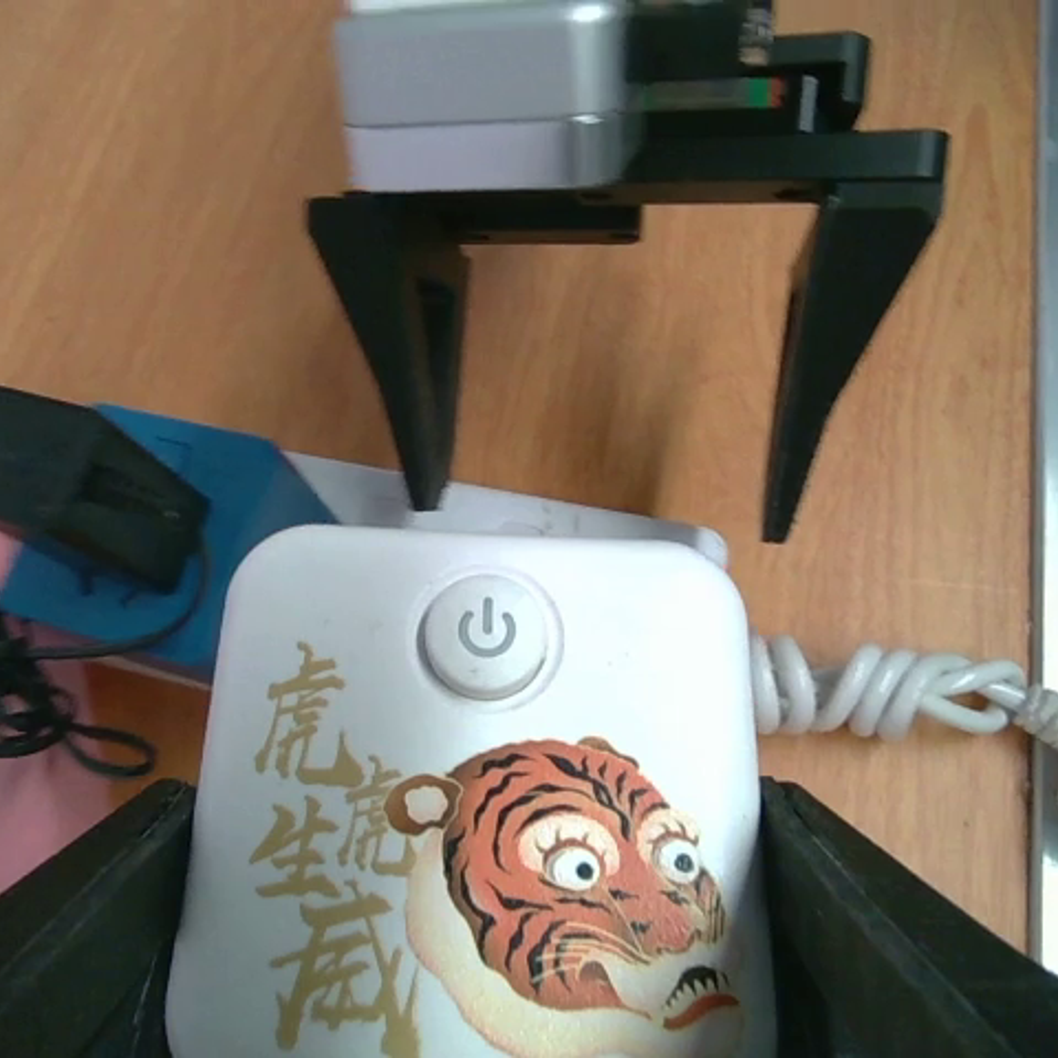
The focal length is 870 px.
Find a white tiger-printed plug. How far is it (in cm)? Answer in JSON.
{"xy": [481, 728], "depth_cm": 8.5}
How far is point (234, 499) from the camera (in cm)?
21.1
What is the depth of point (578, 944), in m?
0.078
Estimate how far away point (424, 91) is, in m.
0.121
